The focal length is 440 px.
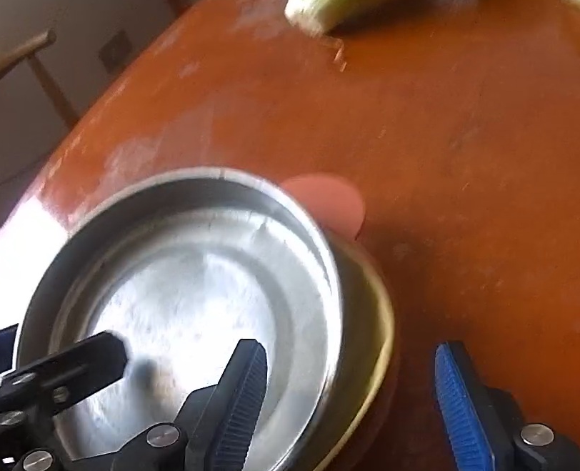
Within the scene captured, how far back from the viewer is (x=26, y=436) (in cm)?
9.1

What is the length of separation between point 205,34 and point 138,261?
258 millimetres

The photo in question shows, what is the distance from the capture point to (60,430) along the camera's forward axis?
14.7 cm

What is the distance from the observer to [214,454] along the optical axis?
0.254 feet

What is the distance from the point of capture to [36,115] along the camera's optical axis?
2.838 ft

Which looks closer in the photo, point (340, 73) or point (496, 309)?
point (496, 309)

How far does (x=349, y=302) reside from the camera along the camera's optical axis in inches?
5.46

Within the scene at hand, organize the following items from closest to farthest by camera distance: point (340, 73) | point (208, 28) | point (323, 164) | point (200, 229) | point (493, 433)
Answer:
1. point (493, 433)
2. point (200, 229)
3. point (323, 164)
4. point (340, 73)
5. point (208, 28)

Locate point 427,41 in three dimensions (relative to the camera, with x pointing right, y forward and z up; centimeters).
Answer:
(9.1, 27.2, 13.4)

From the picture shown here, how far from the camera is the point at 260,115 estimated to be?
0.268 meters

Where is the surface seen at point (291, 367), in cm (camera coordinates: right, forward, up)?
(0.0, 14.3, -4.4)

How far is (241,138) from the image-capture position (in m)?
0.260

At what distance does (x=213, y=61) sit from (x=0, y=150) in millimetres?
756

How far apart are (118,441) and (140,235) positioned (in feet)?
0.289

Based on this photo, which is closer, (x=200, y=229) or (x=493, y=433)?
(x=493, y=433)

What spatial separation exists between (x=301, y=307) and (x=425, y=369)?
53mm

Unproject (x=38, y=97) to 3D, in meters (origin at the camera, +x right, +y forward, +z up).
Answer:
(-0.584, 0.853, 0.306)

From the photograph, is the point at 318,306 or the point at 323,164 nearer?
the point at 318,306

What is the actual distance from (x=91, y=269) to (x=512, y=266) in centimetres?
18.4

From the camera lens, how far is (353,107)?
0.249 m

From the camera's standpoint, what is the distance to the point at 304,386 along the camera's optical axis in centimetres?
13.7

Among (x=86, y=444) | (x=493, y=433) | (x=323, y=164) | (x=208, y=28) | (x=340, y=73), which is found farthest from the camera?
(x=208, y=28)

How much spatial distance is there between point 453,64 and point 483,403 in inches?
9.07
